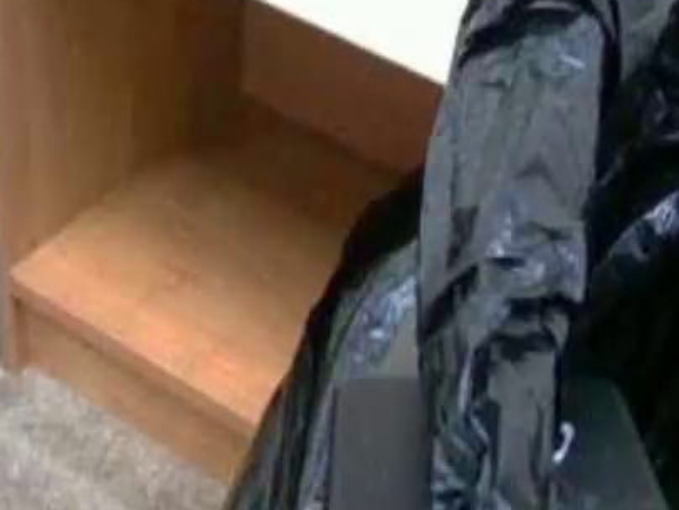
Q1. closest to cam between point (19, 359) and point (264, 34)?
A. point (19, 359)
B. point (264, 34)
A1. A

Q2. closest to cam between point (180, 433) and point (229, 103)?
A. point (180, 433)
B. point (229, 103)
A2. A

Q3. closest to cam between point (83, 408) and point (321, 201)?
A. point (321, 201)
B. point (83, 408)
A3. B

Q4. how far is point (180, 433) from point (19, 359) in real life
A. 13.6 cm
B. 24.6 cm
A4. A

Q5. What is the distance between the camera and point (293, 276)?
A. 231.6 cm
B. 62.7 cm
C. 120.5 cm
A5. B

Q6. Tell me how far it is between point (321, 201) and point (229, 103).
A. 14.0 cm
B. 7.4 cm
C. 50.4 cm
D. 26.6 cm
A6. A

